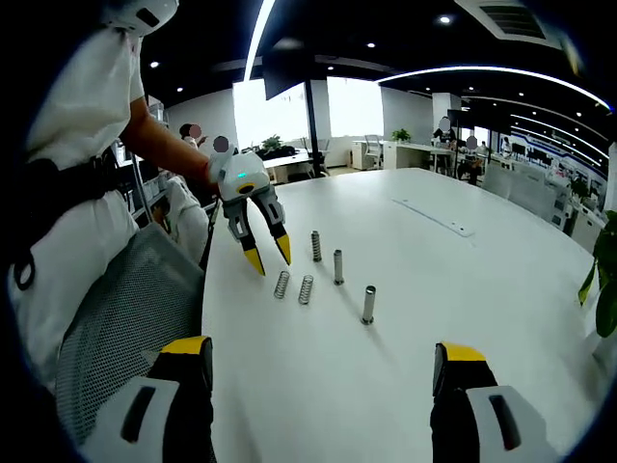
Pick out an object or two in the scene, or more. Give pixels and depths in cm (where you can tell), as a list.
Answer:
- grey mesh chair [126, 318]
- white power strip [435, 217]: 51.1 cm

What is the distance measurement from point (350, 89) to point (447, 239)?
5.44m

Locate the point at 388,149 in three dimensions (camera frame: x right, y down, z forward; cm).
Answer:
(147.8, -199.7, 371.3)

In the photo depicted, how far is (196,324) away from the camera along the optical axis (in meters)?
0.29

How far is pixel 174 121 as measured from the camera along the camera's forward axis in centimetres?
311.0

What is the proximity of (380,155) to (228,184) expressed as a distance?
4.54 metres

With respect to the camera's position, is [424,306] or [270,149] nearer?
[424,306]

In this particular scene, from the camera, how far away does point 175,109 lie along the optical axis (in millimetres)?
3007

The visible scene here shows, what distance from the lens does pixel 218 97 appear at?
10.699 feet

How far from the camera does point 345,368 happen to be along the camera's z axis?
0.20 meters

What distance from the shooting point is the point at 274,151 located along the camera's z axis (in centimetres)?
225.0

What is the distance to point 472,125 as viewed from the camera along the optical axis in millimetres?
2307

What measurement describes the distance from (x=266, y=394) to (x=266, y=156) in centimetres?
244.9

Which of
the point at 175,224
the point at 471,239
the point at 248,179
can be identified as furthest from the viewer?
the point at 175,224

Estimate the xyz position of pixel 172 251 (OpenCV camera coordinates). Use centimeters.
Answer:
(-27.9, 0.9, 32.1)

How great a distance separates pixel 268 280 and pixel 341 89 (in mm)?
5477

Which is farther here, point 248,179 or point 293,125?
point 293,125

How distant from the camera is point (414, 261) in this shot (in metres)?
0.35
